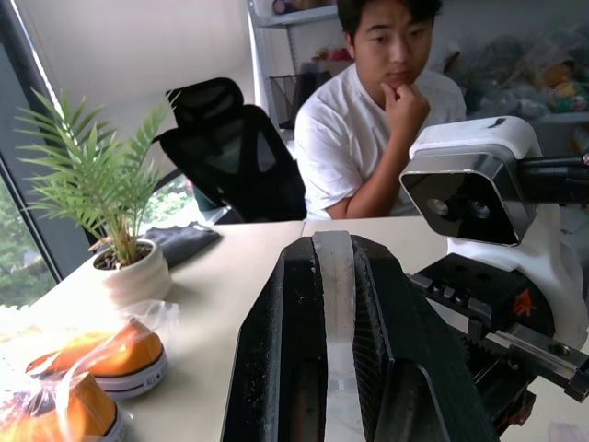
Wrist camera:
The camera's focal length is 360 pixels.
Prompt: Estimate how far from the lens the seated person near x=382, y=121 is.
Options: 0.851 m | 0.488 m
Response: 0.851 m

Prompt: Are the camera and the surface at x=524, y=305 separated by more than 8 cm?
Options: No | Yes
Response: Yes

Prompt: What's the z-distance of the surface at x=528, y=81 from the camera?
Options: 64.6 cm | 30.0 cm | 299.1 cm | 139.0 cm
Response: 139.0 cm

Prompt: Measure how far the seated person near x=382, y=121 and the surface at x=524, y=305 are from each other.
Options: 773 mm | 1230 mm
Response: 773 mm

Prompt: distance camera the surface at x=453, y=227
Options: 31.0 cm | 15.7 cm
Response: 15.7 cm

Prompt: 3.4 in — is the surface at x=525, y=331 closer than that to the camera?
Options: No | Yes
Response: No

